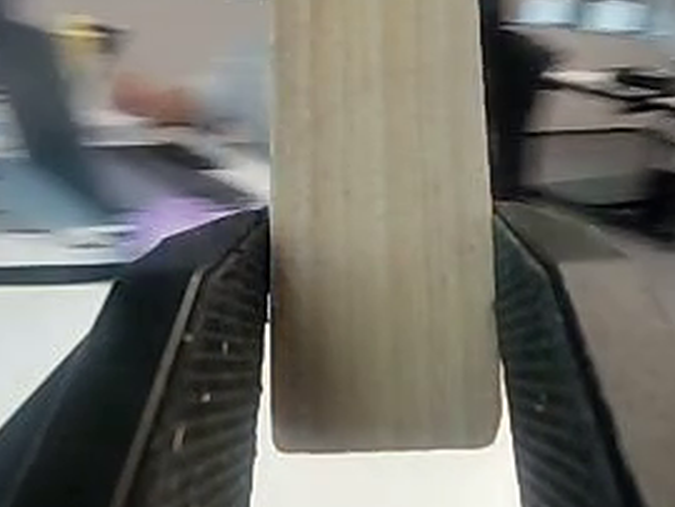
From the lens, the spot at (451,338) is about 3.7 inches away.
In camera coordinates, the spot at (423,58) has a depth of 3.7 inches.
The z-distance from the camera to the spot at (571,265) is 3.0 inches.
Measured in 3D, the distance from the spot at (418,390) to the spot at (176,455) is 1.5 inches.
